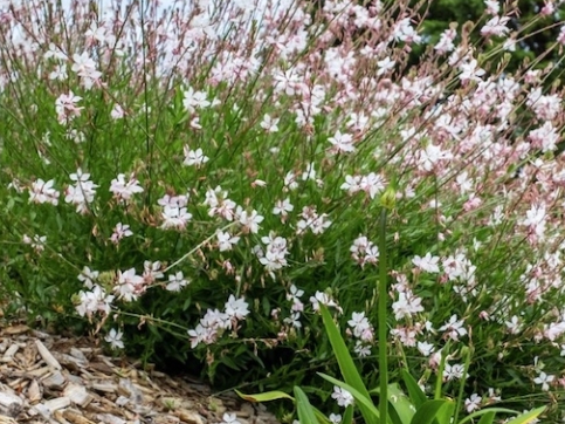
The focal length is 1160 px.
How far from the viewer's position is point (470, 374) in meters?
3.67

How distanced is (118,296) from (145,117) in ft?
1.77

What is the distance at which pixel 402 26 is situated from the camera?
377 cm

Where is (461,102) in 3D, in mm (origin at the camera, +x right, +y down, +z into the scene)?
(563, -344, 3626)

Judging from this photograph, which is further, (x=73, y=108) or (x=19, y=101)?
(x=19, y=101)

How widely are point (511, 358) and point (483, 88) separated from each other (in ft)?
2.90

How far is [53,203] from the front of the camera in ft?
11.2

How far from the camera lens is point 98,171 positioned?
11.8ft

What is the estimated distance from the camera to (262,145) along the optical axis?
366cm

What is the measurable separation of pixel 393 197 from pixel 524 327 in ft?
4.13

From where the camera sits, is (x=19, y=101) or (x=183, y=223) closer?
(x=183, y=223)

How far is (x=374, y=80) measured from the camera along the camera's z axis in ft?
12.9

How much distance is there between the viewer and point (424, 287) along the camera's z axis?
3635mm

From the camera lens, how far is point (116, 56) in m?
4.04

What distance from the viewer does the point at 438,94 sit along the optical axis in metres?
3.65

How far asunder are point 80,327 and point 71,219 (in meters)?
0.36

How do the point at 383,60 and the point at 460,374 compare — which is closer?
the point at 460,374

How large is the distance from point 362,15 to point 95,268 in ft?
4.08

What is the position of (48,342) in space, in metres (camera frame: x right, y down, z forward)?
(-0.72, 0.40, 3.68)

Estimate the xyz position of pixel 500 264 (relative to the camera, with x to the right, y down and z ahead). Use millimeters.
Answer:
(679, 163, 3605)

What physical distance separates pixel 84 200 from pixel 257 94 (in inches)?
35.1
